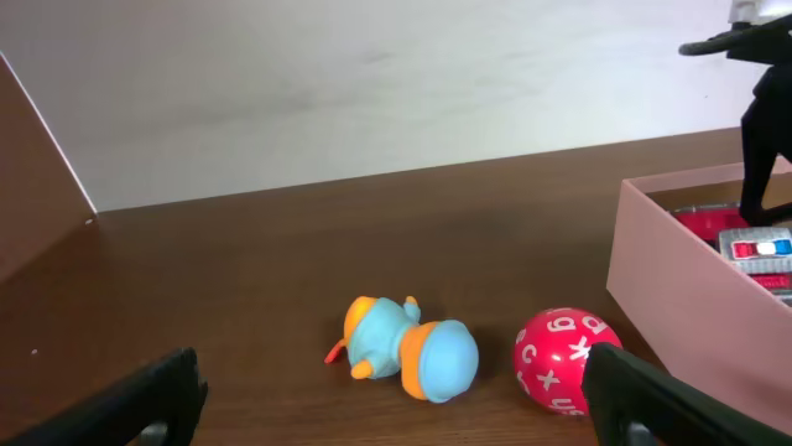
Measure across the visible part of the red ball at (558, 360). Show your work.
Real size ≈ 6.2 cm
Edge pixels: (538, 401), (584, 311)
Size in the image = √((584 - 538)² + (401 - 311)²) = 101 px
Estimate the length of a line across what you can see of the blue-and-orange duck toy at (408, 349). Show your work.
Real size ≈ 10.2 cm
Edge pixels: (345, 319), (471, 379)
Size in the image = √((471 - 345)² + (379 - 319)²) = 140 px
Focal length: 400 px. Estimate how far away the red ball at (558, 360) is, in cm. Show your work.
Distance = focal length × real size / size in the image = 400 × 6.2 / 101 = 24.6 cm
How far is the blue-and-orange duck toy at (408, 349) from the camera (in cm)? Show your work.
Distance = focal length × real size / size in the image = 400 × 10.2 / 140 = 29.1 cm
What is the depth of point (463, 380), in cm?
25.5
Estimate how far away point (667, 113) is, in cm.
57.3
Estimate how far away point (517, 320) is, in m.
0.324
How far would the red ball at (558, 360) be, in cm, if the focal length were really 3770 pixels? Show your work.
Distance = focal length × real size / size in the image = 3770 × 6.2 / 101 = 231.4 cm
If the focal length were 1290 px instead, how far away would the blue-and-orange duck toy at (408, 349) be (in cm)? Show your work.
Distance = focal length × real size / size in the image = 1290 × 10.2 / 140 = 94.0 cm
